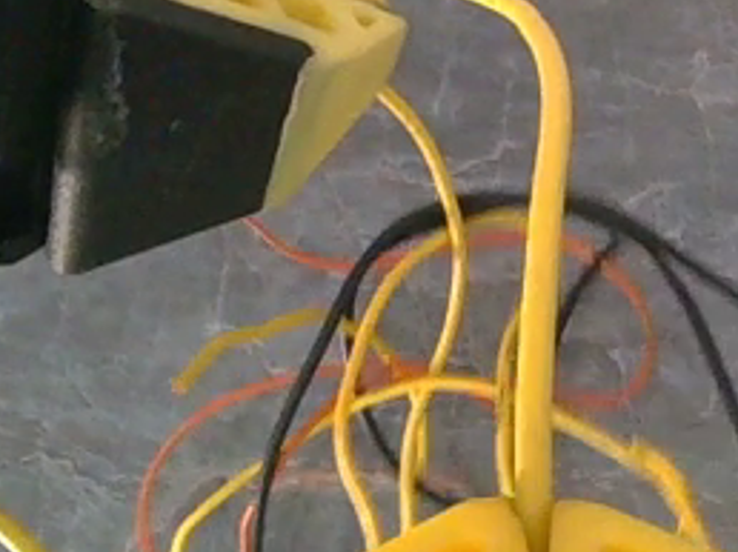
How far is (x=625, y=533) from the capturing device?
0.085 meters

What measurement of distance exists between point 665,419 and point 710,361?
0.064 feet

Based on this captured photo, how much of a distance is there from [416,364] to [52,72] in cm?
17.3

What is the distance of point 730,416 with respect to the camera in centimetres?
28.7

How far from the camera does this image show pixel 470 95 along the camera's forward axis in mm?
335

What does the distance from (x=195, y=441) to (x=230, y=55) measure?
187 mm

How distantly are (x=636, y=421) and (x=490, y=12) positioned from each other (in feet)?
0.433

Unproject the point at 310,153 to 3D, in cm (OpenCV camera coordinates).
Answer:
(-1.0, -2.1, 19.5)

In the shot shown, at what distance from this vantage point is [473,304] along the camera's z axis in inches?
12.52

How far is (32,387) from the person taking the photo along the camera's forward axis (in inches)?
14.05

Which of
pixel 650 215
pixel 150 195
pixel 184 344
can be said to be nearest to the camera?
pixel 150 195

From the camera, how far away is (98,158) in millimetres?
175

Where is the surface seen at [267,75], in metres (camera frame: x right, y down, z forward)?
(-0.015, -0.031, 0.174)

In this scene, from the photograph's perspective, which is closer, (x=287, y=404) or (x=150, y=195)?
(x=150, y=195)

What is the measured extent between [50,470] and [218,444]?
52 mm

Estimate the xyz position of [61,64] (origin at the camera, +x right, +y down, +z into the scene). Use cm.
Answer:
(-4.3, -3.1, 16.6)

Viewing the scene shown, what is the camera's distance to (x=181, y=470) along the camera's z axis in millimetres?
334

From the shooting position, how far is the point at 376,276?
1.083 ft

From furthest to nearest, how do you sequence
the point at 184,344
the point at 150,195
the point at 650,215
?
1. the point at 184,344
2. the point at 650,215
3. the point at 150,195

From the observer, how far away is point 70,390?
353 millimetres

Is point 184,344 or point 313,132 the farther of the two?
point 184,344

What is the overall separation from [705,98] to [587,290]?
0.066m

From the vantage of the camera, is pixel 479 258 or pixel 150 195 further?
pixel 479 258
